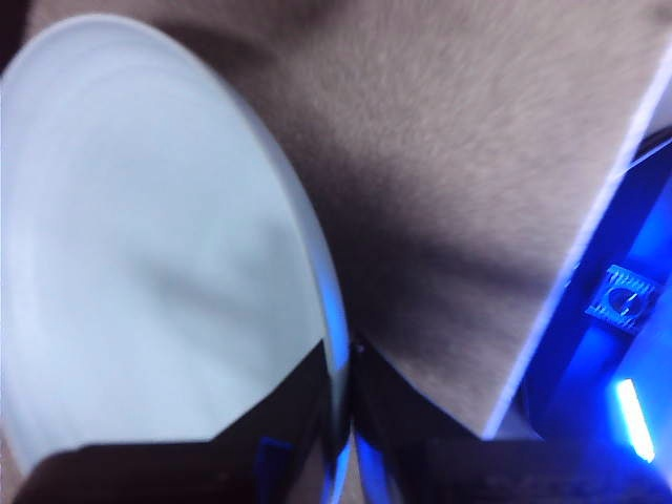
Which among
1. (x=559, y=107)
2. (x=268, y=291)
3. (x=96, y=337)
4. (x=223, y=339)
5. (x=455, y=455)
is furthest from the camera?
(x=96, y=337)

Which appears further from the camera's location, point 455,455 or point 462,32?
point 462,32

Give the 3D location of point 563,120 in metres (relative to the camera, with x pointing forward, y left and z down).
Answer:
(0.137, -0.063, -0.038)

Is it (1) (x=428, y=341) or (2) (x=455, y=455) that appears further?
(1) (x=428, y=341)

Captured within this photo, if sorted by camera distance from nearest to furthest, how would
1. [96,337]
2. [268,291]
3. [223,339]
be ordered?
[268,291], [223,339], [96,337]

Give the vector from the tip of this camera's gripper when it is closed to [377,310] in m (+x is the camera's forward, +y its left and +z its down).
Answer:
(0.033, -0.012, -0.007)

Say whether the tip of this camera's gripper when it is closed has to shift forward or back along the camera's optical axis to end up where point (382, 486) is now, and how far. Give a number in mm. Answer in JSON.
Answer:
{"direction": "back", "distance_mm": 49}

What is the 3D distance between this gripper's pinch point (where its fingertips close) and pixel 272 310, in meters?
0.04

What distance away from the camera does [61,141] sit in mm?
195

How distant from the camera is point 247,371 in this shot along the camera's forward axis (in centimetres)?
17.3

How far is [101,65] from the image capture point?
16.7 centimetres

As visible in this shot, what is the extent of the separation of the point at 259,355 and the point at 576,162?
118 mm

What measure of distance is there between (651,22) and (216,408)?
18.5 centimetres

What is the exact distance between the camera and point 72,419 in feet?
0.71

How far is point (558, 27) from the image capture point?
5.33 inches

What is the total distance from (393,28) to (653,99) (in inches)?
3.09

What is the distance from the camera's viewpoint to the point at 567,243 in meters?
0.14

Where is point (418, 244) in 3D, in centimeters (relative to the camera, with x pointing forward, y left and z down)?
(15.7, -2.5, -0.3)

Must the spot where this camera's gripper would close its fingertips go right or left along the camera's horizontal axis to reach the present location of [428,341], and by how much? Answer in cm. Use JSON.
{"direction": "right", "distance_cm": 2.9}

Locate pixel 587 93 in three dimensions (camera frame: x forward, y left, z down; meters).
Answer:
(0.134, -0.068, -0.044)

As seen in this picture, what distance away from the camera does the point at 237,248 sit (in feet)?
0.54

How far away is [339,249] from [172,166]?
68 mm

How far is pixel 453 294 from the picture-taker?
155mm

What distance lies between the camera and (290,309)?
0.505 ft

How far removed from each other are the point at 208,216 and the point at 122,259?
0.06 m

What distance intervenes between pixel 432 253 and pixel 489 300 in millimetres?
23

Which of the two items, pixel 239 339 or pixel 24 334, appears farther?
pixel 24 334
